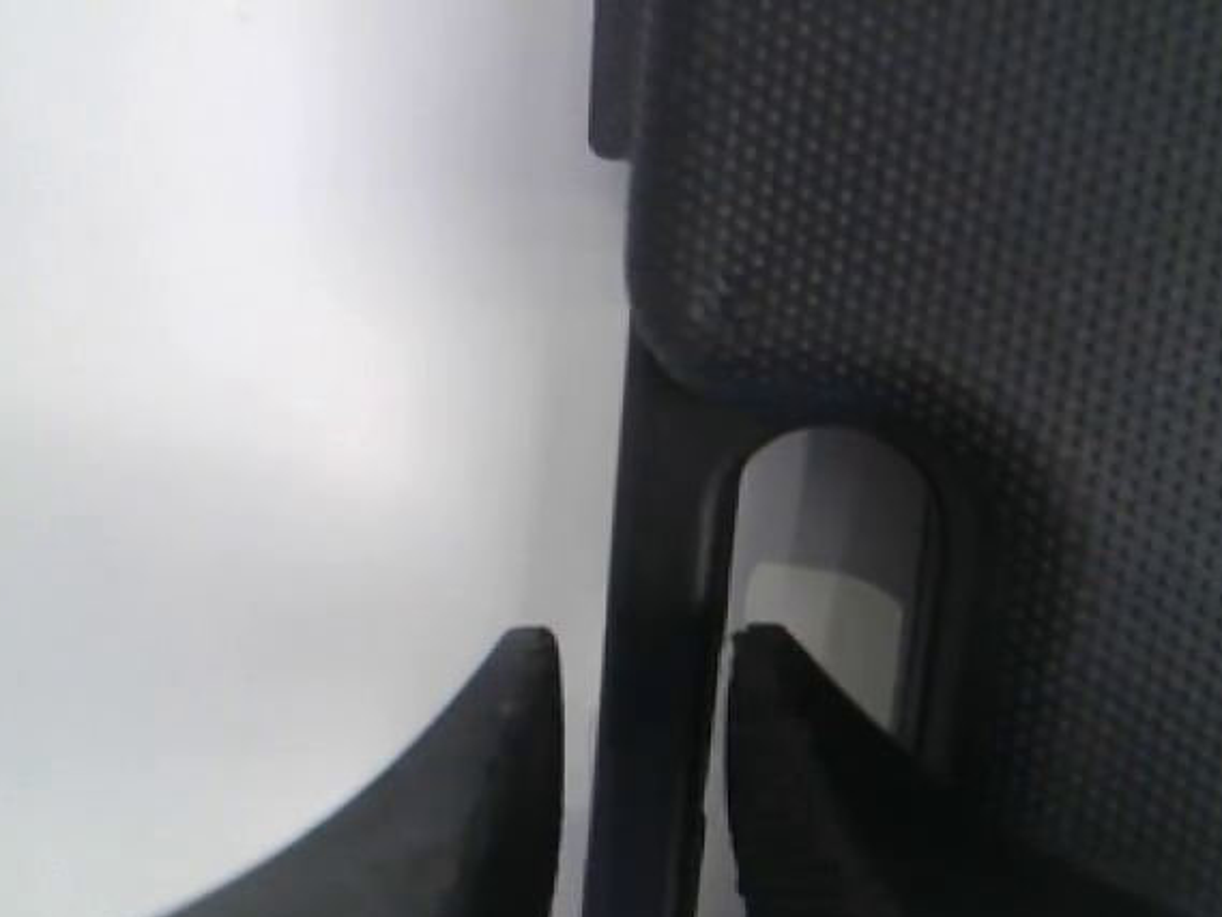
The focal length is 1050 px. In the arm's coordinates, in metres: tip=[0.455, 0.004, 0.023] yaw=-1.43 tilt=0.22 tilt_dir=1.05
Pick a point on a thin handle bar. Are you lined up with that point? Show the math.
Thin handle bar: pixel (658, 495)
Spot straight below the gripper: (655, 724)
Error right in the picture ≈ 0.000 m
Error up in the picture ≈ 0.028 m
Picture right, in the arm's axes = (cos(yaw), sin(yaw)) = (cos(-1.43), sin(-1.43)) = (0.140, -0.990)
Picture up, in the arm's axes = (-sin(yaw), cos(yaw)) = (0.990, 0.140)
Move = error right × picture right + error up × picture up = 0.000 × (0.140, -0.990) + 0.028 × (0.990, 0.140) = (0.028, 0.004) m
Goal = tip + move = (0.455, 0.004) + (0.028, 0.004) = (0.483, 0.008) m
Length of the move = √(0.028² + 0.004²) = 0.028 m
Lined up (within 0.02 m)? 0.028 ≥ 0.02, so no
